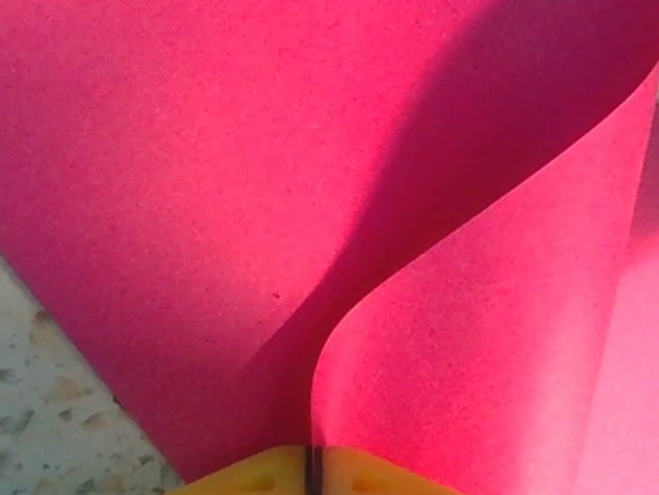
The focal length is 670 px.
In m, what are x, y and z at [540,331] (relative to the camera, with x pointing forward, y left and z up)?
(0.101, -0.032, -0.013)

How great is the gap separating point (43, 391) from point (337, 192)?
0.147 ft

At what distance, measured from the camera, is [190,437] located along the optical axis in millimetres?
87

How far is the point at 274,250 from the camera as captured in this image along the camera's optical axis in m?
0.087

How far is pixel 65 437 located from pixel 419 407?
48 mm

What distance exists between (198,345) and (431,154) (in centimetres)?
4.1

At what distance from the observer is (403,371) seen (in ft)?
0.312

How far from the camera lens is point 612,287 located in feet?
0.361

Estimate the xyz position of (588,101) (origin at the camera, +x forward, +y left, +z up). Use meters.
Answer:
(0.104, -0.040, 0.023)

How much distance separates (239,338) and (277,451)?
0.015 meters

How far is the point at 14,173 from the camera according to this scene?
0.240ft

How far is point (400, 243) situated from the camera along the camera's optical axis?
0.310ft

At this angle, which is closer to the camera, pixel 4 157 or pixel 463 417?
pixel 4 157

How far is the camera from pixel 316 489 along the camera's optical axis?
0.250 feet

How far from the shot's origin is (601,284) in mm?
107

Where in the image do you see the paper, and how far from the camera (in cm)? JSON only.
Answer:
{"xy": [186, 89], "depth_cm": 7.9}

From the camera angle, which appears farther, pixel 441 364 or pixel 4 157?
pixel 441 364
